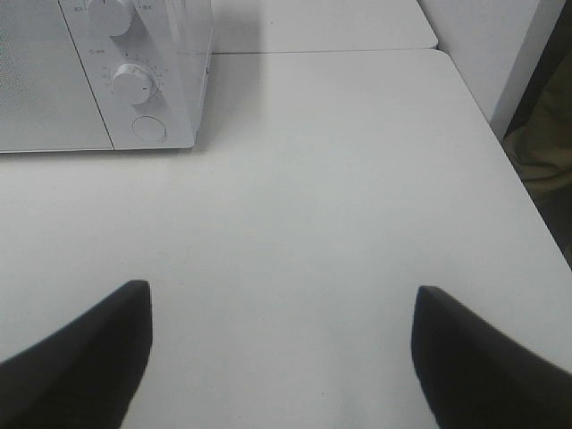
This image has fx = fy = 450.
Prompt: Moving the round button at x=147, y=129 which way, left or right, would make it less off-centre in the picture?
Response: Right.

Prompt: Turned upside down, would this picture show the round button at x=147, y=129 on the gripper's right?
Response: Yes.

